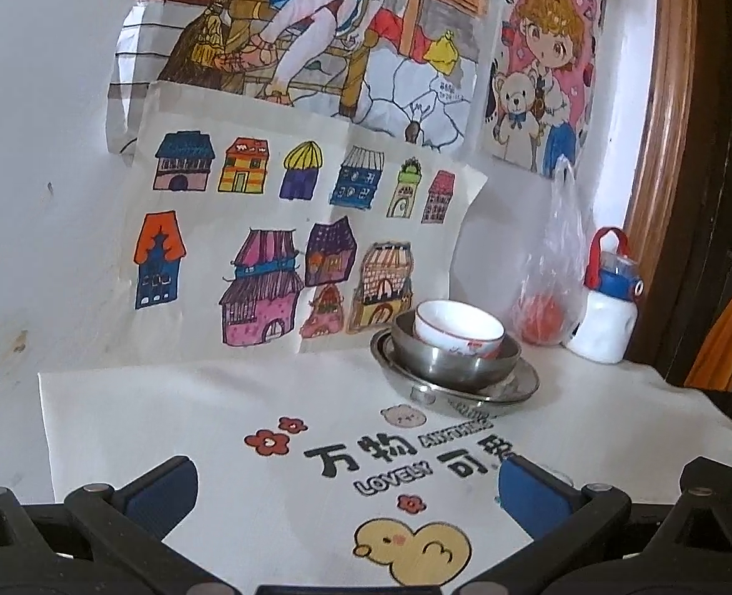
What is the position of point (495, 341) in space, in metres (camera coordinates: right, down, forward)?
(0.119, 0.039, 0.417)

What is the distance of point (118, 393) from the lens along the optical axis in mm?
324

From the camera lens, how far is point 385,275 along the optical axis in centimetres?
51.4

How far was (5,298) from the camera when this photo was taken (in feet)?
0.933

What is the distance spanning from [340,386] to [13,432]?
0.308 metres

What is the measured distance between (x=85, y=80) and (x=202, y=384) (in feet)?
0.871

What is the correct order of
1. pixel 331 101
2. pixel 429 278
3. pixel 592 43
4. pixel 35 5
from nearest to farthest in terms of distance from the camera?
pixel 35 5 → pixel 331 101 → pixel 429 278 → pixel 592 43

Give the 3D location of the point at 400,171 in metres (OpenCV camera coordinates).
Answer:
(0.036, -0.133, 0.478)

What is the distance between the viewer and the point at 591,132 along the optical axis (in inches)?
26.83

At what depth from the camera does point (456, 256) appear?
1.901ft

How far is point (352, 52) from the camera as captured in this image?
0.398 meters

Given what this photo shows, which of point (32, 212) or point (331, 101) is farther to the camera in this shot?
point (331, 101)

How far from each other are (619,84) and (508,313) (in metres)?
0.479

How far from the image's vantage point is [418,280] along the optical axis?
54.6 centimetres

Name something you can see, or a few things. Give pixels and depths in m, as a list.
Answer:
- steel bowl [453,369]: 0.400 m
- white ceramic bowl [459,328]: 0.448 m
- white printed tablecloth [218,417]: 0.329 m
- steel plate [521,388]: 0.431 m

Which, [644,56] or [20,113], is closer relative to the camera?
[20,113]

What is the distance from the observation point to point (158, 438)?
0.286 metres

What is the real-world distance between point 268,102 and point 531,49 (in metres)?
0.386
